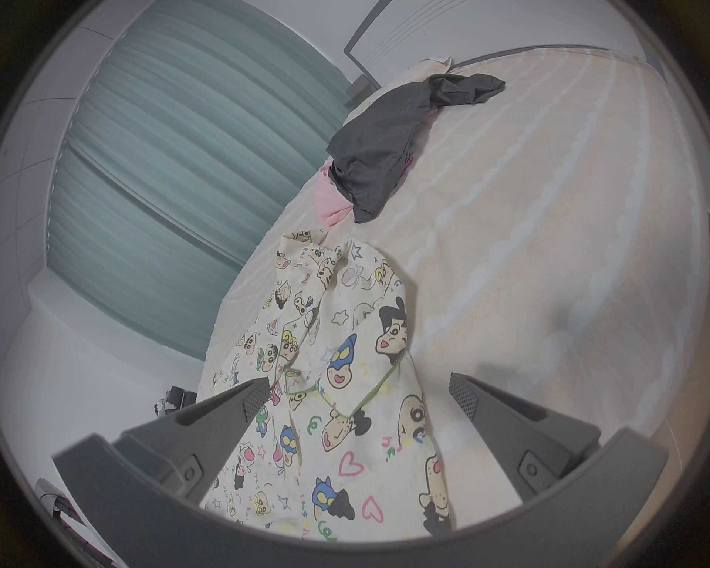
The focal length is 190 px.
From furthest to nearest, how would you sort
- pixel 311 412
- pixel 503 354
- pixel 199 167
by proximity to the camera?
pixel 199 167, pixel 311 412, pixel 503 354

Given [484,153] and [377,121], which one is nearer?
[484,153]

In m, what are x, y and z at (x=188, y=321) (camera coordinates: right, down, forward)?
(-1.825, 0.412, 1.679)

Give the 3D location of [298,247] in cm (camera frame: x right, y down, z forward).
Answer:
(-11.0, -7.2, 36.8)

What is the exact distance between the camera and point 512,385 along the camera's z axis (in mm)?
90

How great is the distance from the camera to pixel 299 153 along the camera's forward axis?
1.25 m

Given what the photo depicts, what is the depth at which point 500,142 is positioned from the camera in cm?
18.3

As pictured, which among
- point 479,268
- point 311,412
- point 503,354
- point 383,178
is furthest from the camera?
point 383,178

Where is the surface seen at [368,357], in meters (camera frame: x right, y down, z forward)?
(0.012, 0.064, 0.161)

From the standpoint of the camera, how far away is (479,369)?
4.34 inches

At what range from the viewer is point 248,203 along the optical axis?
52.18 inches

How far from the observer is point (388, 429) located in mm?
118

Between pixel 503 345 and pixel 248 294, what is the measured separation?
2.610 feet

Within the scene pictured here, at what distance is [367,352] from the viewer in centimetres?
16.3

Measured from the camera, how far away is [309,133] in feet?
3.90

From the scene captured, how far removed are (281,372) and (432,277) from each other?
245mm

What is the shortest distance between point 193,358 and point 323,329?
286.7 centimetres

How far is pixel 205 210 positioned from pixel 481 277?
177.3 centimetres

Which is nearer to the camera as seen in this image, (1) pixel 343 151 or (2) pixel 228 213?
(1) pixel 343 151

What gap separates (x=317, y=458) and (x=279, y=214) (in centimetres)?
161.0

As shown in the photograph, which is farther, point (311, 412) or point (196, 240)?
point (196, 240)

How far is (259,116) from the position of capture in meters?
1.01

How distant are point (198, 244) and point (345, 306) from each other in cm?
174.5
